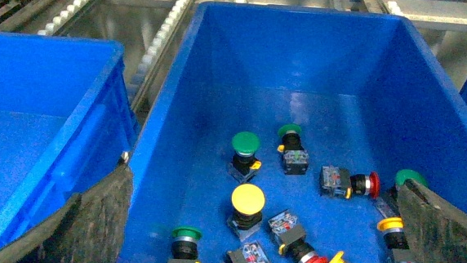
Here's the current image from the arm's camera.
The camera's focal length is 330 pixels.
Side to side, the width of the yellow button @ (247, 198) is about 4.2 cm.
The camera's distance to the yellow button @ (247, 198) comes out to 41.0 cm.
